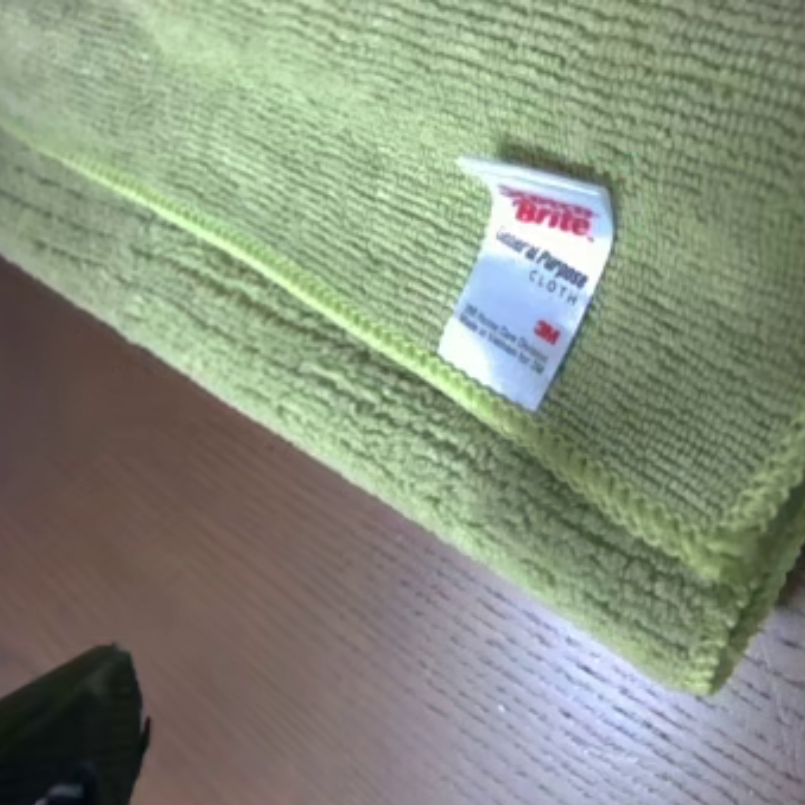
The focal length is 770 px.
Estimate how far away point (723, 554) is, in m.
0.108
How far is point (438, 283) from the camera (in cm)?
13.1
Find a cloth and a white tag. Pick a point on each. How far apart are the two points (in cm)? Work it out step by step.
Cloth: pixel (732, 355), depth ≈ 10.4 cm
White tag: pixel (547, 245), depth ≈ 11.5 cm
Offset across the image ≈ 3.0 cm
Depth offset = 11.5 − 10.4 = 1.1 cm
Distance = √(offset across the image² + depth offset²) = √(3.0² + 1.1²) = 3.2 cm
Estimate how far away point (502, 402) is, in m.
0.125
